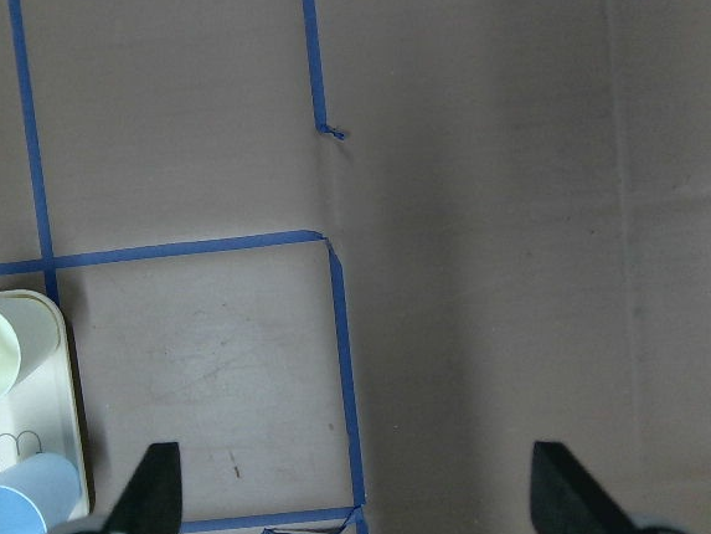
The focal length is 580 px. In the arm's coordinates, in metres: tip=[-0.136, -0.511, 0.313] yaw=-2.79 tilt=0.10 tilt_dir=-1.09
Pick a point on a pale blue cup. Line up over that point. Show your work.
Pale blue cup: at (34, 502)
Where the gripper would land: (340, 310)
Error right in the picture ≈ -0.225 m
Error up in the picture ≈ -0.127 m
Picture right, in the arm's axes = (cos(yaw), sin(yaw)) = (cos(-2.79), sin(-2.79)) = (-0.939, -0.344)
Picture up, in the arm's axes = (-sin(yaw), cos(yaw)) = (0.344, -0.939)
Move = error right · picture right + error up · picture up = -0.225 · (-0.939, -0.344) + (-0.127) · (0.344, -0.939) = (0.168, 0.197) m
New position = tip + move = (-0.136, -0.511) + (0.168, 0.197) = (0.032, -0.314) m
Distance to move = √(0.168² + 0.197²) = 0.259 m
Lined up before moving (within 0.02 m)? 0.259 ≥ 0.02, so no
